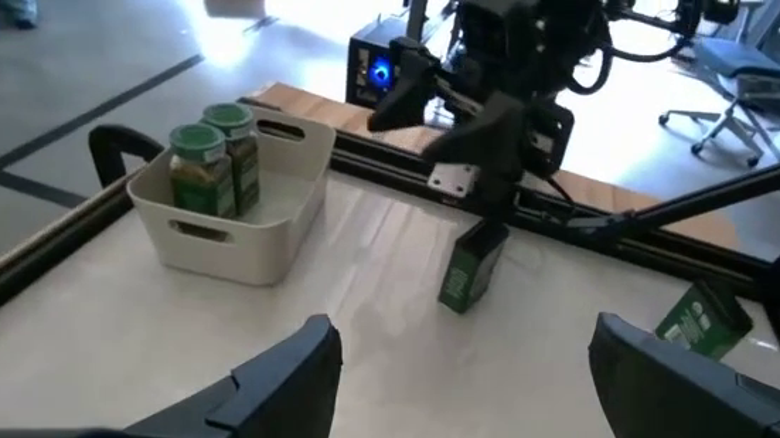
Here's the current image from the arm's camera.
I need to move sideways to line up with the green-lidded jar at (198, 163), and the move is 8 in left.
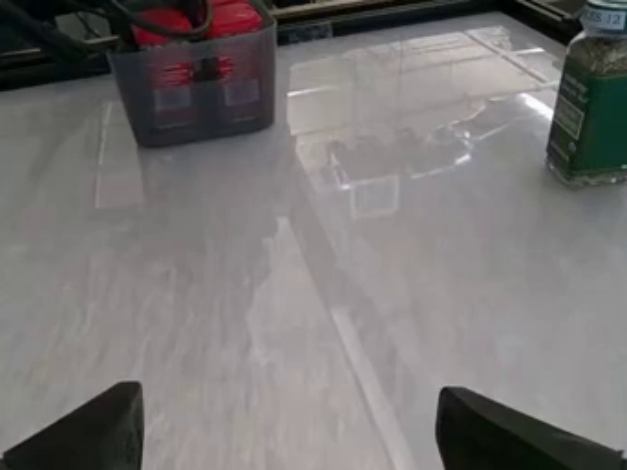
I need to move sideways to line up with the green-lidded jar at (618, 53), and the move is 8 in right.
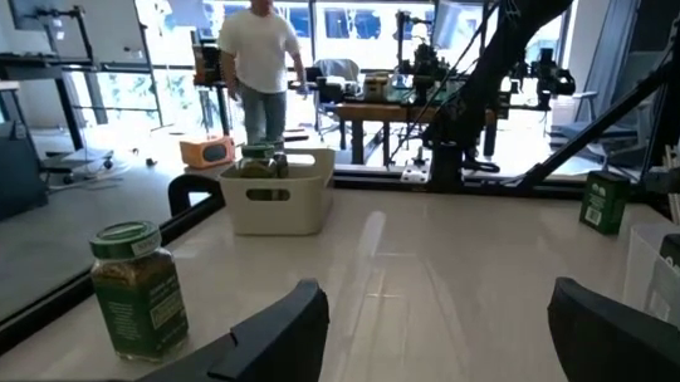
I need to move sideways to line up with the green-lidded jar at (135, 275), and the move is 8 in left.
